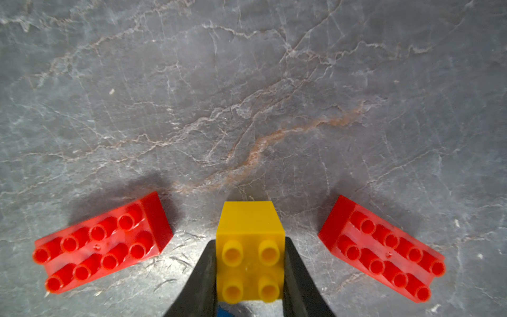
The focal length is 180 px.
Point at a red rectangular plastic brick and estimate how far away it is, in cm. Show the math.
Position in the image: (360, 238)
Opposite edges: (368, 275), (396, 227)
Span in pixels = sqrt((396 - 368)^2 + (275 - 227)^2) = 56 px
Actual span: about 3.1 cm
Depth = focal length * actual span / span in pixels = 180 * 3.1 / 56 = 10.0 cm
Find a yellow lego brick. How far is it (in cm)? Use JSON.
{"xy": [250, 233], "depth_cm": 8.1}
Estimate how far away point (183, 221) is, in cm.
12.0
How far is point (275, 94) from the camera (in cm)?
11.7
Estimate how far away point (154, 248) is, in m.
0.10
